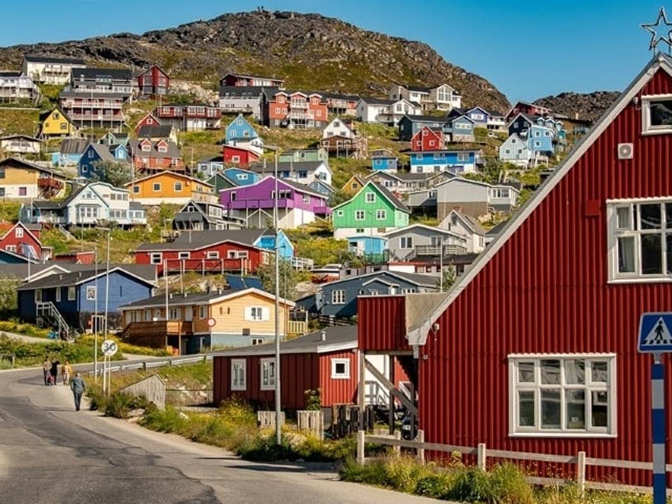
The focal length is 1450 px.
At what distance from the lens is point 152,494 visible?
2762 centimetres

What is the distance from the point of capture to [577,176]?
3135 cm

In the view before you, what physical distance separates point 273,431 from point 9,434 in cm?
891

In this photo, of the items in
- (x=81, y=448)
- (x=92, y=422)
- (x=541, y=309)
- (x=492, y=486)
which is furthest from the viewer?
(x=92, y=422)

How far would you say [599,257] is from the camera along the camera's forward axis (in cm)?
3114

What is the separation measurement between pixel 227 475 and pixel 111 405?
82.5ft

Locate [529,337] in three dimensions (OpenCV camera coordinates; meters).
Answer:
(4.23, 1.88, 31.70)

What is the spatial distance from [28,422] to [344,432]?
1416 centimetres

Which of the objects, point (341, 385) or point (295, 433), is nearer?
point (295, 433)

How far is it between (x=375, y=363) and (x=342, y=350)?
5.52 ft

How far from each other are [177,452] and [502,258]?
506 inches

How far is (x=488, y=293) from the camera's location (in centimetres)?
3225

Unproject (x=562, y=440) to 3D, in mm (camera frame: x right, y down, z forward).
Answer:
(4802, 4007, 30864)

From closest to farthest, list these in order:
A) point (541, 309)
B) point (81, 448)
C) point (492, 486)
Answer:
point (492, 486)
point (541, 309)
point (81, 448)

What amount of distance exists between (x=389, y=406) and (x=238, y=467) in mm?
7520

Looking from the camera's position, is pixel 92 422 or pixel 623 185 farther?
pixel 92 422

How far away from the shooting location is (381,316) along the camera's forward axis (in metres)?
35.1

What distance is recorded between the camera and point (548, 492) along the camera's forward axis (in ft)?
88.9

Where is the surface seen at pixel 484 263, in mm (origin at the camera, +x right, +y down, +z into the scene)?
(3304, 245, 32277)

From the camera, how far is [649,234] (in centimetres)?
3071

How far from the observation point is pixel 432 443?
105ft

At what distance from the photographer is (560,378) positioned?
3122 centimetres

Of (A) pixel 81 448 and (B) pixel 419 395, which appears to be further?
(A) pixel 81 448
